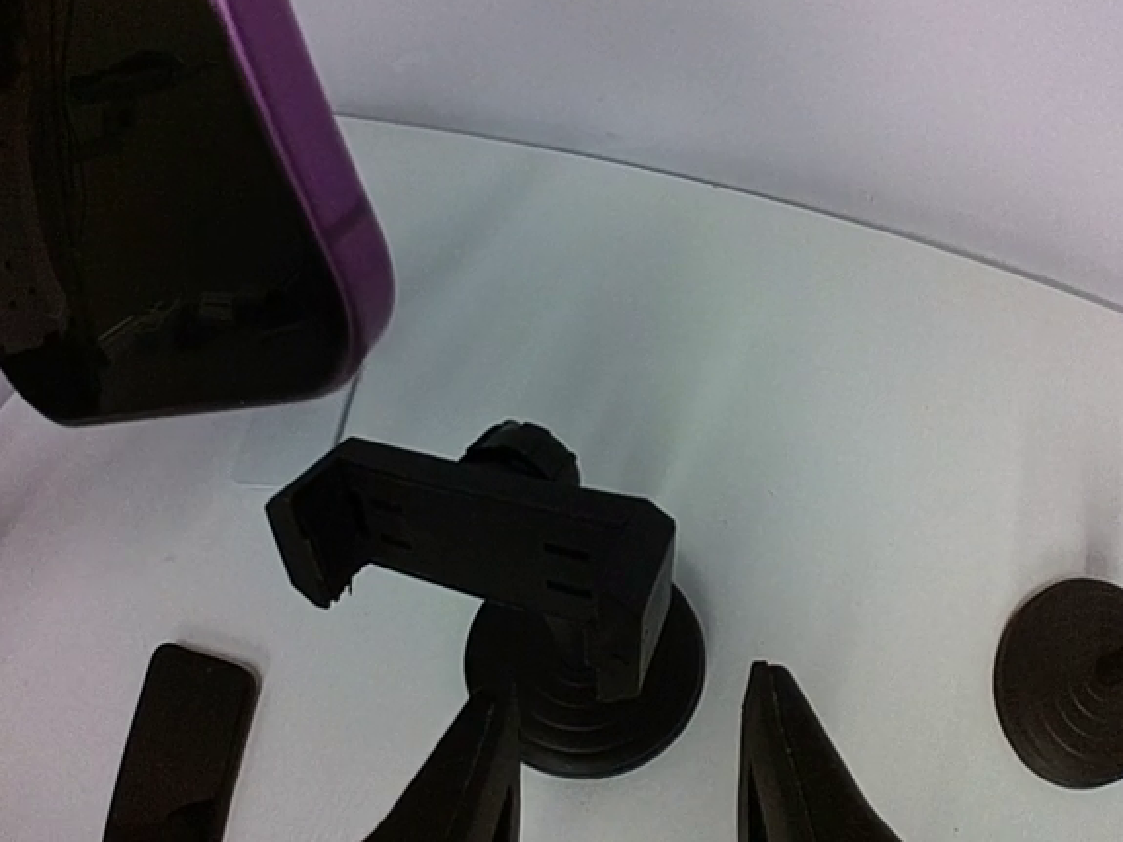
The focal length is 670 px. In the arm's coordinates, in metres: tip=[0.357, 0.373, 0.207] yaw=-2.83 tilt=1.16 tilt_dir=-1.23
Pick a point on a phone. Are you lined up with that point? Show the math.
Phone: pixel (198, 700)
Going straight down, the gripper lands at: (635, 802)
Offset right in the picture ~ -0.226 m
Offset up in the picture ~ 0.031 m
Picture right, in the arm's axes = (cos(yaw), sin(yaw)) = (cos(-2.83), sin(-2.83)) = (-0.952, -0.307)
Picture up, in the arm's axes = (-sin(yaw), cos(yaw)) = (0.307, -0.952)
Move = offset right * picture right + offset up * picture up = -0.226 * (-0.952, -0.307) + 0.031 * (0.307, -0.952) = (0.225, 0.040) m
New position = tip + move = (0.357, 0.373) + (0.225, 0.040) = (0.582, 0.413) m
Distance to move = sqrt(0.225**2 + 0.040**2) = 0.229 m
Lined up (within 0.02 m)? 0.229 >= 0.02, so no
